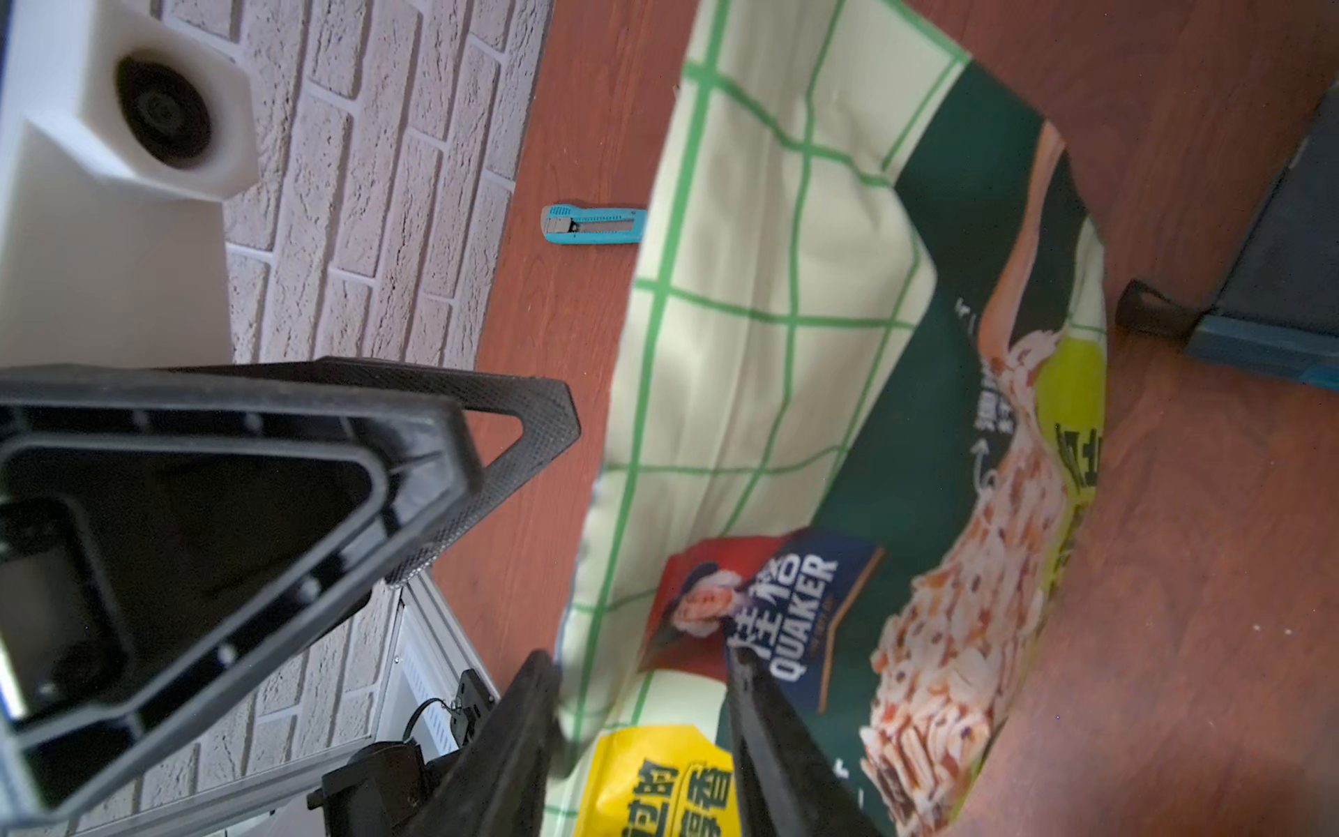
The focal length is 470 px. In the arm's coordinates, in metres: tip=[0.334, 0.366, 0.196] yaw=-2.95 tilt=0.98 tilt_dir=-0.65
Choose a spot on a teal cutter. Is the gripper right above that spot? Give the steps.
Teal cutter: pixel (569, 224)
Going straight down, the gripper lands at: (649, 679)
Gap right in the picture ~ -0.258 m
Gap up in the picture ~ 0.274 m
Picture right, in the arm's axes = (cos(yaw), sin(yaw)) = (cos(-2.95), sin(-2.95)) = (-0.982, -0.190)
Picture up, in the arm's axes = (-sin(yaw), cos(yaw)) = (0.190, -0.982)
Move = gap right * picture right + gap up * picture up = -0.258 * (-0.982, -0.190) + 0.274 * (0.190, -0.982) = (0.305, -0.220) m
Target = tip + move = (0.334, 0.366) + (0.305, -0.220) = (0.639, 0.146) m
Distance to move = sqrt(0.305**2 + (-0.220)**2) = 0.376 m
Lined up (within 0.02 m)? 0.376 >= 0.02, so no
